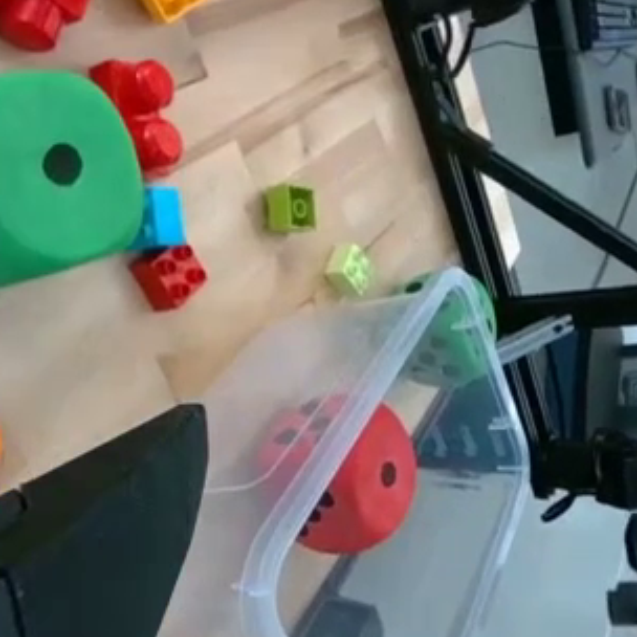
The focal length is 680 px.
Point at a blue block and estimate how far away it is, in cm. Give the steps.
Position in the image: (164, 208)
Opposite edges: (158, 187), (158, 248)
Size in pixels = 248 - 187 = 61 px
True size: about 3.3 cm
Distance = focal length * true size / size in pixels = 680 * 3.3 / 61 = 36.8 cm
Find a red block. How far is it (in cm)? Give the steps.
Position in the image: (168, 271)
Opposite edges: (144, 290), (198, 258)
Size in pixels = sqrt((198 - 144)^2 + (290 - 258)^2) = 63 px
True size: about 3.6 cm
Distance = focal length * true size / size in pixels = 680 * 3.6 / 63 = 38.9 cm
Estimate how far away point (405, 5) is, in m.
0.663
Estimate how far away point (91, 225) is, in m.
0.278
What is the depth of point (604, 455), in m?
0.854
